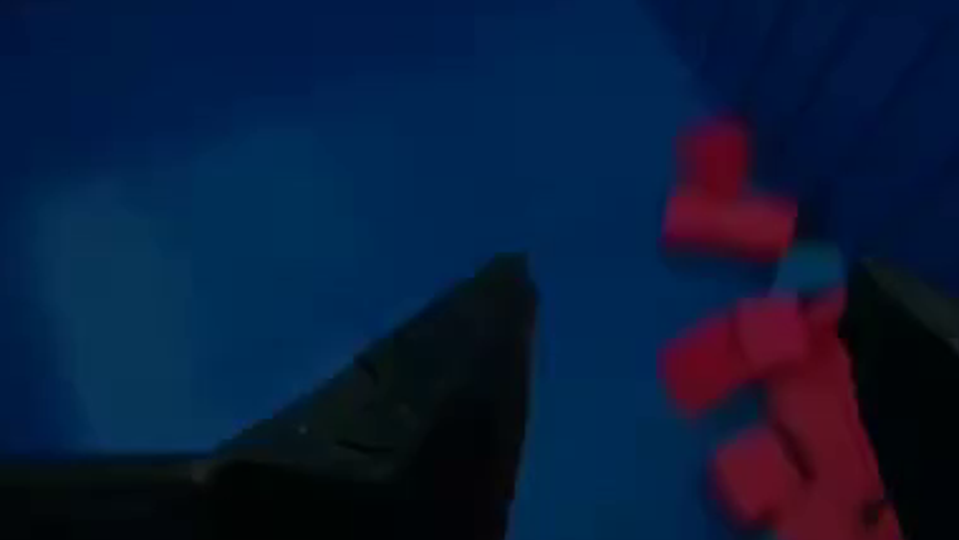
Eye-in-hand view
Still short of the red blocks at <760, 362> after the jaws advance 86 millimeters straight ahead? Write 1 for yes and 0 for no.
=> 1
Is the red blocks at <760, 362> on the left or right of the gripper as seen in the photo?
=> right
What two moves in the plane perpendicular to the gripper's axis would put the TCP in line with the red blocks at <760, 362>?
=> right by 61 millimeters, down by 162 millimeters
